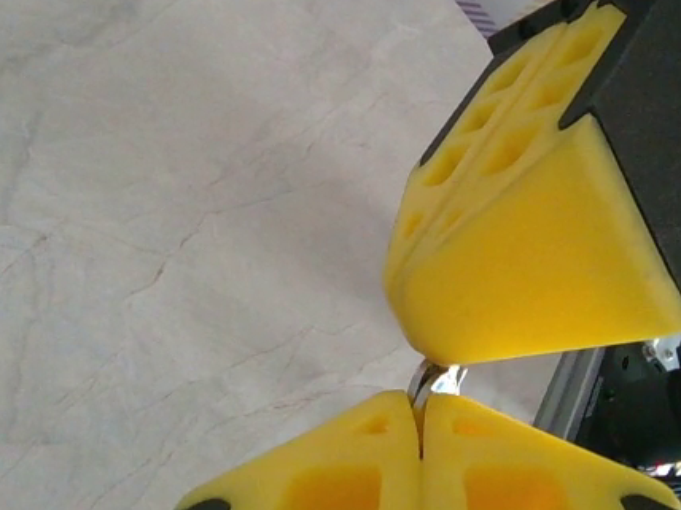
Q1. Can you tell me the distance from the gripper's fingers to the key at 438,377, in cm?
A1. Close to 0.8 cm.

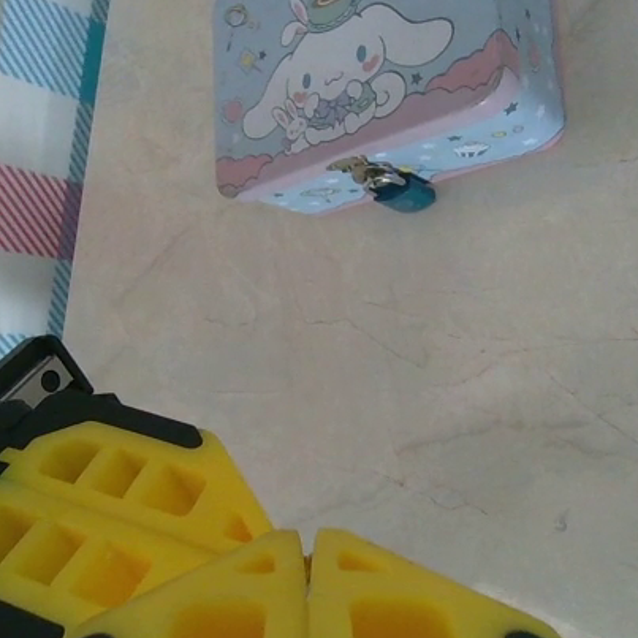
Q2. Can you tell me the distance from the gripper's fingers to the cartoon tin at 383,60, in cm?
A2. Close to 24.8 cm.

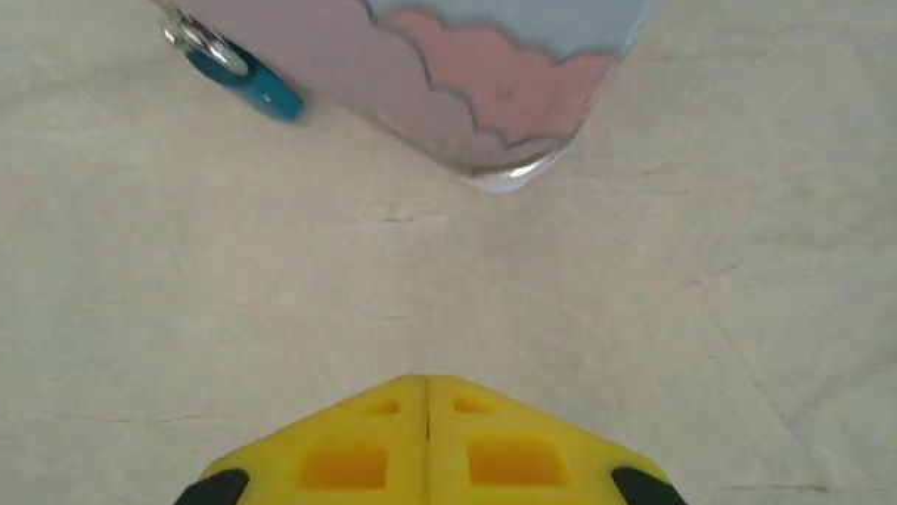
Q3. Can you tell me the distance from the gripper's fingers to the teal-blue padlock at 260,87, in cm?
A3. Close to 8.8 cm.

